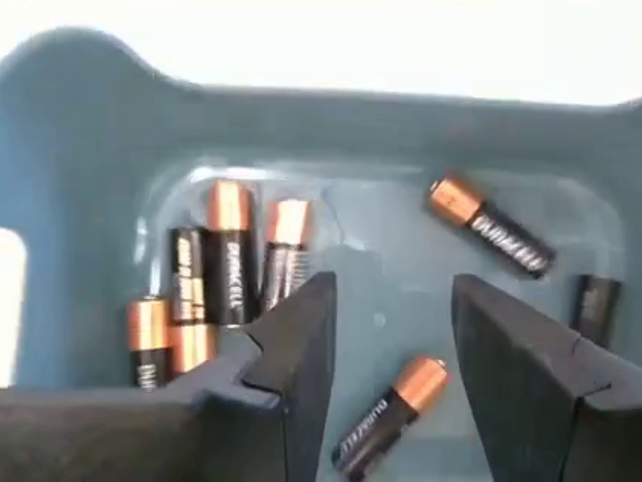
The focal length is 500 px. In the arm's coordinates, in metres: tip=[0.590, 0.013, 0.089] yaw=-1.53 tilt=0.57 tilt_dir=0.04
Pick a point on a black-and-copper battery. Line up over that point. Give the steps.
Black-and-copper battery: at (415, 391)
Where the gripper would land: (382, 309)
Gap right in the picture ~ 0.010 m
Gap up in the picture ~ -0.027 m
Picture right, in the arm's axes = (cos(yaw), sin(yaw)) = (cos(-1.53), sin(-1.53)) = (0.041, -0.999)
Picture up, in the arm's axes = (-sin(yaw), cos(yaw)) = (0.999, 0.041)
Move = gap right * picture right + gap up * picture up = 0.010 * (0.041, -0.999) + (-0.027) * (0.999, 0.041) = (-0.027, -0.011) m
Goal = tip + move = (0.590, 0.013) + (-0.027, -0.011) = (0.563, 0.002) m
Length of the move = sqrt((-0.027)**2 + (-0.011)**2) = 0.029 m
Already lined up (within 0.02 m)? 0.029 >= 0.02, so no
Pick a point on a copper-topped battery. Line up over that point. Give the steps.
Copper-topped battery: at (229, 209)
Where the gripper would land: (382, 309)
Gap right in the picture ~ -0.053 m
Gap up in the picture ~ 0.033 m
Picture right, in the arm's axes = (cos(yaw), sin(yaw)) = (cos(-1.53), sin(-1.53)) = (0.041, -0.999)
Picture up, in the arm's axes = (-sin(yaw), cos(yaw)) = (0.999, 0.041)
Move = gap right * picture right + gap up * picture up = -0.053 * (0.041, -0.999) + 0.033 * (0.999, 0.041) = (0.031, 0.054) m
Goal = tip + move = (0.590, 0.013) + (0.031, 0.054) = (0.621, 0.067) m
Length of the move = sqrt(0.031**2 + 0.054**2) = 0.062 m
Already lined up (within 0.02 m)? 0.062 >= 0.02, so no
